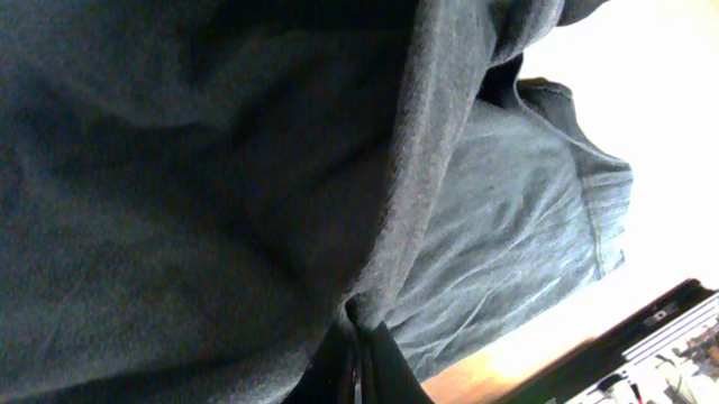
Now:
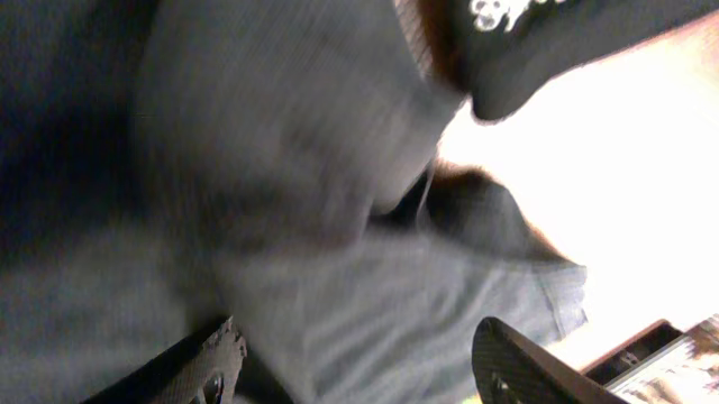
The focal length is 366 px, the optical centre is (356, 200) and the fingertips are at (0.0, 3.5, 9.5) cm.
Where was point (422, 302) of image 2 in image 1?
[488, 210]
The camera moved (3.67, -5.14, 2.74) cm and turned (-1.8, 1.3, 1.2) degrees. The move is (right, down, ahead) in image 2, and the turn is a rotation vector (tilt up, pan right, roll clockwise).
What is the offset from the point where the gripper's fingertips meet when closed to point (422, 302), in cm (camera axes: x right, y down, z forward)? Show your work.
Match in image 1: (488, 210)
Lens distortion: small
Without the rotation = (488, 210) rotated by (1.8, -1.3, -1.2) degrees = (479, 196)
Disparity in y = 196 − 302 = -106 px
Pixels from centre = 196 − 200 = -4 px
Depth = (focal length × move down − pixels from centre × move ahead) ÷ disparity = (366 × (-5.14) − (-4) × 2.74) ÷ (-106) = (-1881.24 − (-10.96)) ÷ (-106) = -1870.28 ÷ (-106) = 17.6 cm
Right of the camera = (x − centre x) × depth ÷ focal length = (422 − 356) × 17.6 ÷ 366 = 3.2 cm
Down from the camera = (y − centre y) × depth ÷ focal length = (302 − 200) × 17.6 ÷ 366 = 4.9 cm
From the fingertips = (right, down, depth) − fingertips = (3.2, 4.9, 17.6) − (0.0, 3.5, 9.5) = (3.2, 1.4, 8.1) cm
If I closed now, would that point be between the fingertips? no
